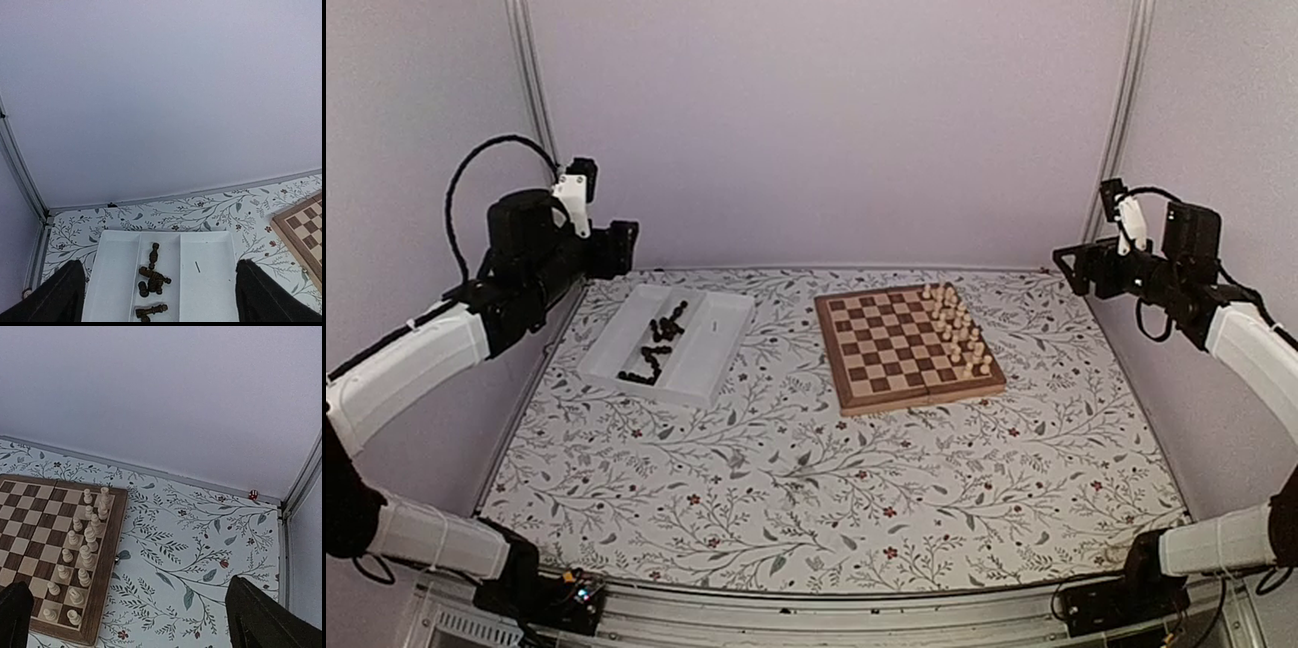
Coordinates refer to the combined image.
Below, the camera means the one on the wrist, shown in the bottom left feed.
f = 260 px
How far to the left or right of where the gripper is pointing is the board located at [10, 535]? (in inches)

left 7.7

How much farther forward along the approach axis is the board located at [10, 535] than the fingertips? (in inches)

9.9

